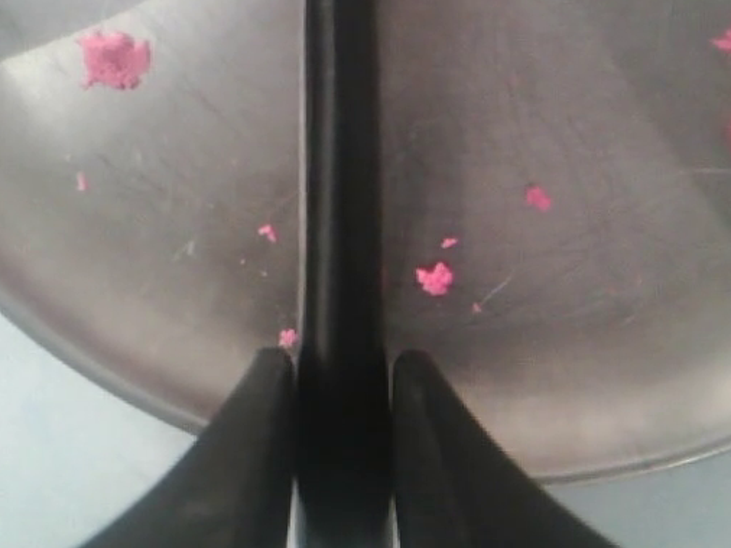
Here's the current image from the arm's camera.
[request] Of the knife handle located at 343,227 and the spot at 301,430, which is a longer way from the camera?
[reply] the knife handle located at 343,227
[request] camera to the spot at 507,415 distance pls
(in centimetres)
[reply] about 13.3 centimetres
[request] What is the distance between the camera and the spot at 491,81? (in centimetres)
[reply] about 12.9 centimetres
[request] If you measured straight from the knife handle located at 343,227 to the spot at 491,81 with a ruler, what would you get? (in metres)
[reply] about 0.039 metres
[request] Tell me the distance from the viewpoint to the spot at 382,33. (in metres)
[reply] about 0.130 metres
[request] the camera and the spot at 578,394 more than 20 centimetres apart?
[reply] no
